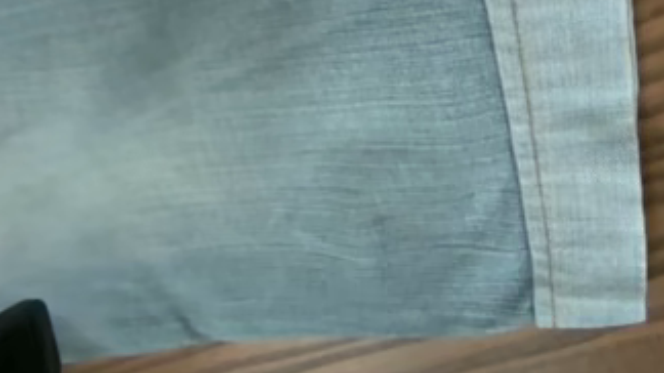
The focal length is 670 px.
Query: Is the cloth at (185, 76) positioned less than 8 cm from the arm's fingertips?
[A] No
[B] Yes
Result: A
